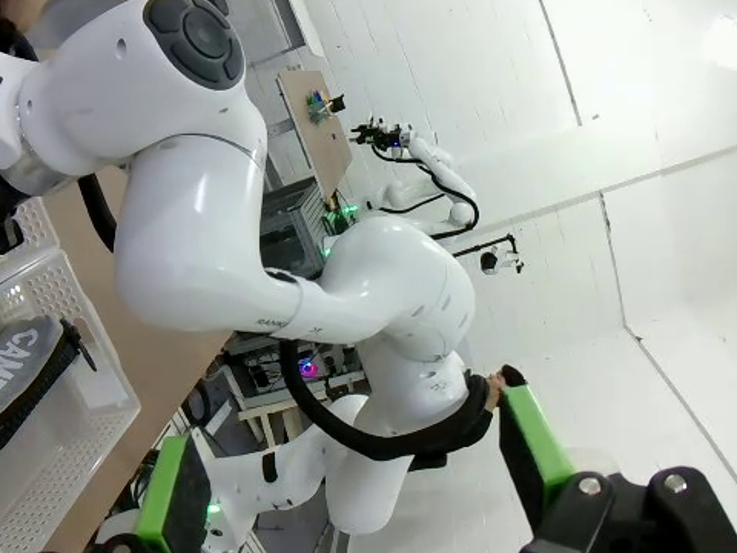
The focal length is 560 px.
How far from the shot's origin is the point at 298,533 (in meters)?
2.908

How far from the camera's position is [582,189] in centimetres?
400.9

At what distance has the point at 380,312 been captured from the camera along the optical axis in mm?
508

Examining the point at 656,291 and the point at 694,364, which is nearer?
the point at 694,364

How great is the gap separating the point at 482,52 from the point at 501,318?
81.36 inches

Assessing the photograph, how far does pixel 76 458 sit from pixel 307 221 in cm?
190.3

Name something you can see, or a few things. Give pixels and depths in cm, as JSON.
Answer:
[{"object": "pouch", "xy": [3, 381], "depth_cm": 43.7}]

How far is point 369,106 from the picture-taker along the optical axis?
389.5 cm

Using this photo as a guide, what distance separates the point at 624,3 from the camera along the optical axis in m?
3.438

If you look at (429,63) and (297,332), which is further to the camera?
(429,63)

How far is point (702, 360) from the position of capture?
139.22 inches

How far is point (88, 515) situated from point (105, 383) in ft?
0.522

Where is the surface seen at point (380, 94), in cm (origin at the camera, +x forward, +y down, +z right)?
(385.3, -130.2, 9.5)

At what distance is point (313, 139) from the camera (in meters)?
2.070

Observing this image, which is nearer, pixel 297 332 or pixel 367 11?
pixel 297 332

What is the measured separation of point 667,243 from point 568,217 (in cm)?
91.1

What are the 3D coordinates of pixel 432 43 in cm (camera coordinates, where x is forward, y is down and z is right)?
(368.7, -163.4, 47.0)

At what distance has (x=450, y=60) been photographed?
3725 mm
